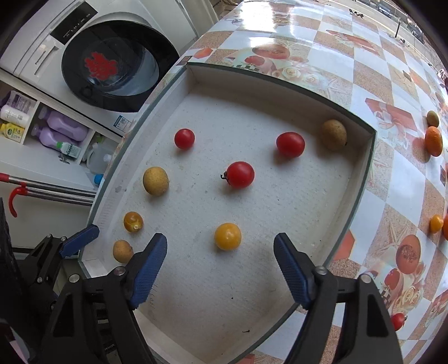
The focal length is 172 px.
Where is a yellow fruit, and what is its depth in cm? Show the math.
Pixel: (227, 236)
Edge pixels: (227, 222), (227, 250)
Size in the image = 250 - 222 = 28 px
Actual size ≈ 2.2 cm
Distance from the camera = focal length × actual size / size in the image = 172 × 2.2 / 28 = 13.5 cm
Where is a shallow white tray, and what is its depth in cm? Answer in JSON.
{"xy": [361, 168], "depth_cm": 10.2}
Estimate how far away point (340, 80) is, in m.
0.135
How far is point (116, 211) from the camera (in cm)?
18.8
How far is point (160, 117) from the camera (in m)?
0.178
